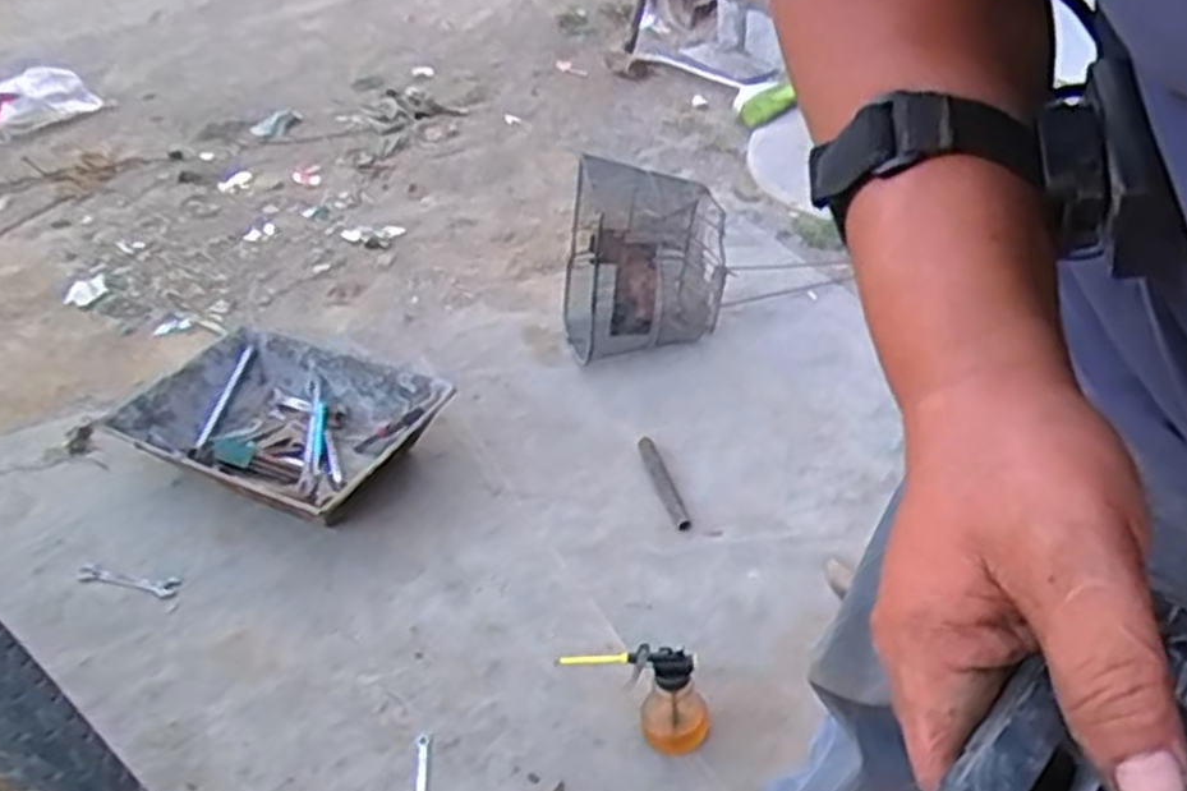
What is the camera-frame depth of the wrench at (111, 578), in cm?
138.5
